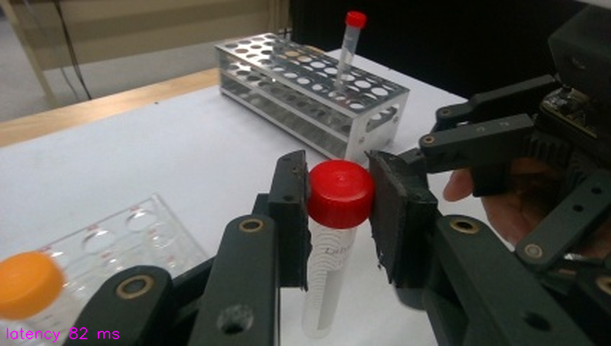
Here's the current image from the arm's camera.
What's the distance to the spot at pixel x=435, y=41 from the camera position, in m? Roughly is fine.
1.03 m

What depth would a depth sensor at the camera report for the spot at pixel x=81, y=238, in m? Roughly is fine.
0.18 m

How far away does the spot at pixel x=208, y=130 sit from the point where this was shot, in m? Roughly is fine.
0.39 m

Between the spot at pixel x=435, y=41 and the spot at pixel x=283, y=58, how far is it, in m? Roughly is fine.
0.83 m

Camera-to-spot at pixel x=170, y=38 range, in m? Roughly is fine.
1.47 m

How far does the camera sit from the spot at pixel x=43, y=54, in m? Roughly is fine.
1.22 m

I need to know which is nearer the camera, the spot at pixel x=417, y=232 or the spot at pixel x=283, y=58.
the spot at pixel x=417, y=232

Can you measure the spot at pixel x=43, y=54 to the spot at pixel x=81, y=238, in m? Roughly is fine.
1.46 m

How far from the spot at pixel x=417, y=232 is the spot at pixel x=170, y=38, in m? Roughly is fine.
1.68 m

